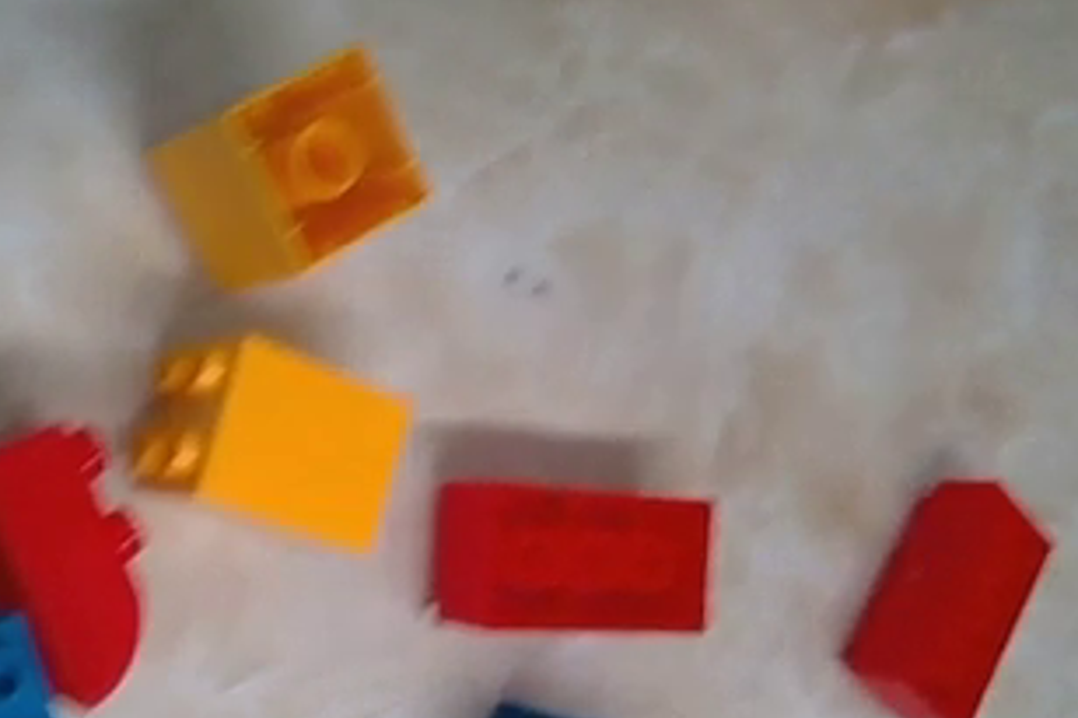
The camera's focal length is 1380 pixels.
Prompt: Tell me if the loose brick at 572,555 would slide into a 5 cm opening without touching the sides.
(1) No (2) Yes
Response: 2

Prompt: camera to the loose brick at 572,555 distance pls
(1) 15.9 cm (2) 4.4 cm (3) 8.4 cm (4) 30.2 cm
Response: 4

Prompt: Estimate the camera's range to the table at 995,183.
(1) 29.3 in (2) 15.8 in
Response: 2

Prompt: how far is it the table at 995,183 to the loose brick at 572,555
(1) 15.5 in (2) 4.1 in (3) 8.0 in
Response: 3

